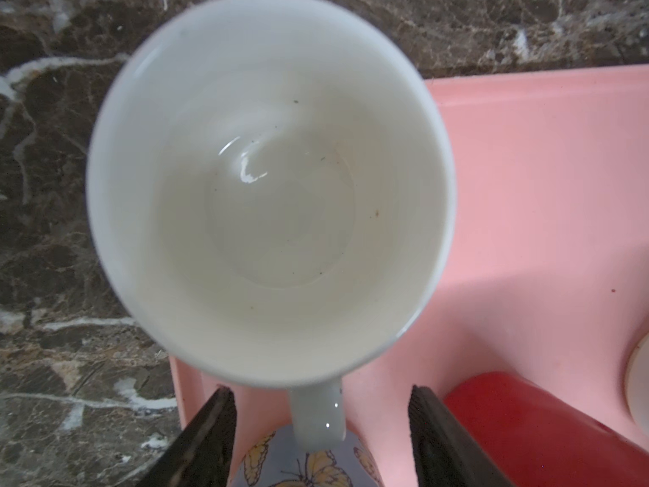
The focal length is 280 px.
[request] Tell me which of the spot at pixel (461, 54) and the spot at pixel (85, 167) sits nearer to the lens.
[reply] The spot at pixel (85, 167)
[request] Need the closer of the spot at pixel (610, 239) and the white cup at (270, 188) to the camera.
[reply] The white cup at (270, 188)
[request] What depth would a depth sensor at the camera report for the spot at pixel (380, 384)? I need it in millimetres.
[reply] Roughly 167 millimeters
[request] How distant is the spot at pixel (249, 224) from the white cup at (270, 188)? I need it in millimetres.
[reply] Roughly 21 millimeters
